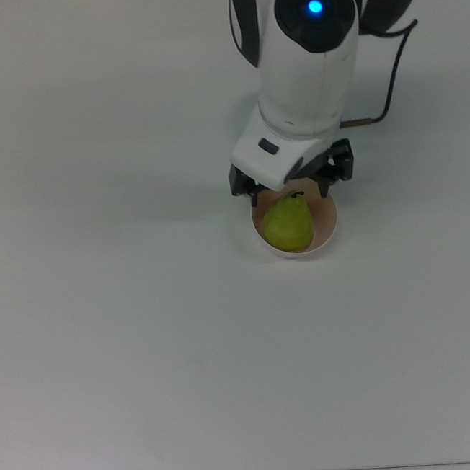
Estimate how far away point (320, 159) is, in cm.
71.0
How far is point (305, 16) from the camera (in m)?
0.530
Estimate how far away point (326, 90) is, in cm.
57.0
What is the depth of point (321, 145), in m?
0.651
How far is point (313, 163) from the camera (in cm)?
70.6
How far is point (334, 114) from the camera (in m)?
0.624
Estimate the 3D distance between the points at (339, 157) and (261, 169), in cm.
16.2
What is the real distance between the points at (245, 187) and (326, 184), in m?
0.104
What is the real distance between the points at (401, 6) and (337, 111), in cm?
11.9
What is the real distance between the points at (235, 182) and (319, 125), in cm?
17.5
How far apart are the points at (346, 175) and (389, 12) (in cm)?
22.8
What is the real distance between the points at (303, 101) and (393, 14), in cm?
13.7
